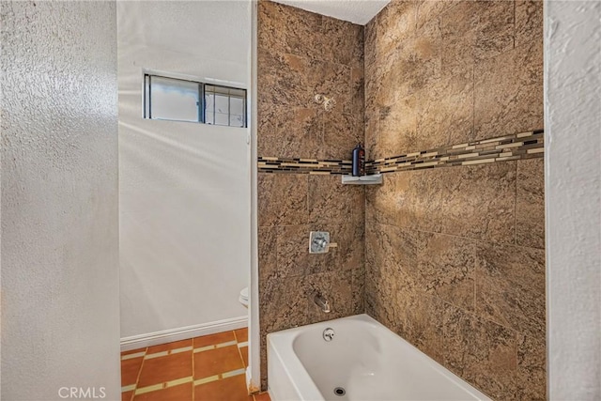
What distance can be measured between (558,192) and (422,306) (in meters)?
1.42

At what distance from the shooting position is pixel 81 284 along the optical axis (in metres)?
0.74

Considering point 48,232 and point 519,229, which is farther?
point 519,229

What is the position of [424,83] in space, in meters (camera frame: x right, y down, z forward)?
(0.70, -0.66, 1.46)

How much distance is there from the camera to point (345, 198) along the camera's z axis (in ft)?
6.24

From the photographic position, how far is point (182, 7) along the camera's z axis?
1.86m

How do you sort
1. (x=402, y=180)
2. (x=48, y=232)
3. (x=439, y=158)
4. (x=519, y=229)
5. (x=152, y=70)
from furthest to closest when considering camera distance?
1. (x=152, y=70)
2. (x=402, y=180)
3. (x=439, y=158)
4. (x=519, y=229)
5. (x=48, y=232)

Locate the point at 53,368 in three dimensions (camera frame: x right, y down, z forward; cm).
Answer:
(-56, 38, 59)

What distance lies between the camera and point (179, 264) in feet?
7.54

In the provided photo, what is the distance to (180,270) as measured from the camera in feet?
7.54

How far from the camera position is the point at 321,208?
1.83 meters

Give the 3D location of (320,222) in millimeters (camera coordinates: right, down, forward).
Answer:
(143, 153, 1831)

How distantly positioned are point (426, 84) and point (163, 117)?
7.04 ft

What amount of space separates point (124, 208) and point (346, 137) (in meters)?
1.87

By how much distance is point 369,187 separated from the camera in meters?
1.93

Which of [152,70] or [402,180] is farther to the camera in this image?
[152,70]

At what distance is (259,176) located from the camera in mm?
1687

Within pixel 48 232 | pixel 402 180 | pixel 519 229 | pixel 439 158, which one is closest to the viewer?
pixel 48 232

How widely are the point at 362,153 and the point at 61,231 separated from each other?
1.67 metres

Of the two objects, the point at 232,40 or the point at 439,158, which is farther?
the point at 232,40

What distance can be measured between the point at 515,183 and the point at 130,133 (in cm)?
257

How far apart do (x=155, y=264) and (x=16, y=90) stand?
2.04 metres

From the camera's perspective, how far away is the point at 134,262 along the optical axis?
7.09 ft
